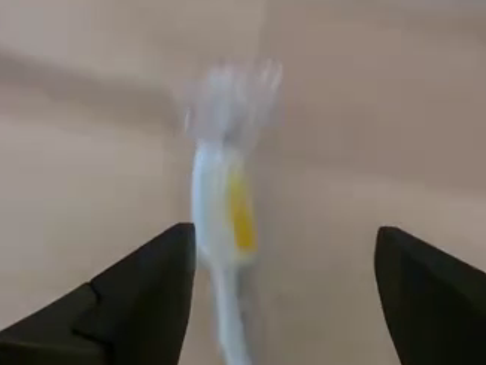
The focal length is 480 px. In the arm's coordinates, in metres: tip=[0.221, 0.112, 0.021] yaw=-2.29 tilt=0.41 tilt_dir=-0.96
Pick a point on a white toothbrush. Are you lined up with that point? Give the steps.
White toothbrush: pixel (233, 210)
Going straight down, the gripper lands at: (262, 231)
Error right in the picture ~ -0.008 m
Error up in the picture ~ 0.006 m
Picture right, in the arm's axes = (cos(yaw), sin(yaw)) = (cos(-2.29), sin(-2.29)) = (-0.659, -0.752)
Picture up, in the arm's axes = (-sin(yaw), cos(yaw)) = (0.752, -0.659)
Move = error right * picture right + error up * picture up = -0.008 * (-0.659, -0.752) + 0.006 * (0.752, -0.659) = (0.010, 0.002) m
Goal = tip + move = (0.221, 0.112) + (0.010, 0.002) = (0.231, 0.114) m
Length of the move = sqrt(0.010**2 + 0.002**2) = 0.010 m
Lined up (within 0.02 m)? 0.010 < 0.02, so yes
